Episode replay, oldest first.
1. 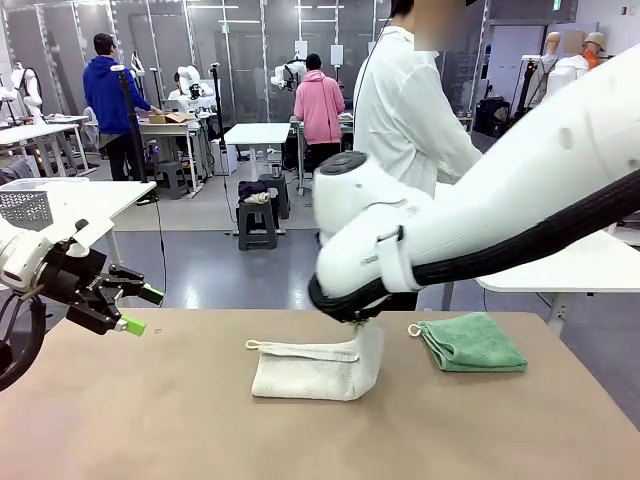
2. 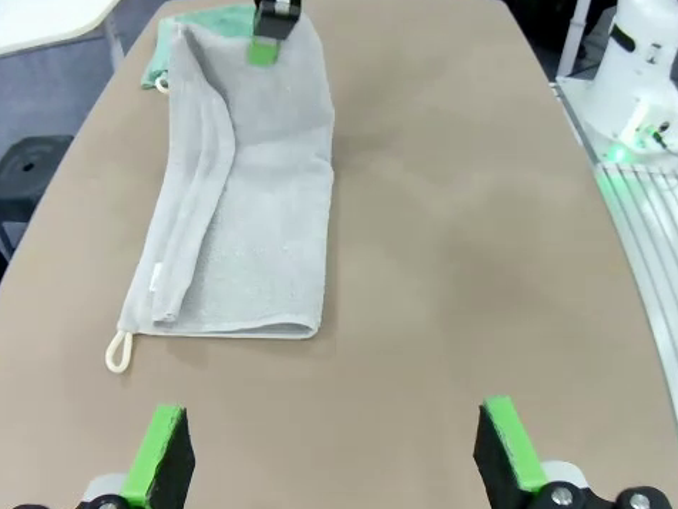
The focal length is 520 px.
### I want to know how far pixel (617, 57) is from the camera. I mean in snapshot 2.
About 0.677 m.

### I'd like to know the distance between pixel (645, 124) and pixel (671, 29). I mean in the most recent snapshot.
About 0.166 m.

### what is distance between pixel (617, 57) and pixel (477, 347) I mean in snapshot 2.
About 0.574 m.

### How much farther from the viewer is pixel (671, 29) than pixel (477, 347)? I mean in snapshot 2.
About 0.213 m.

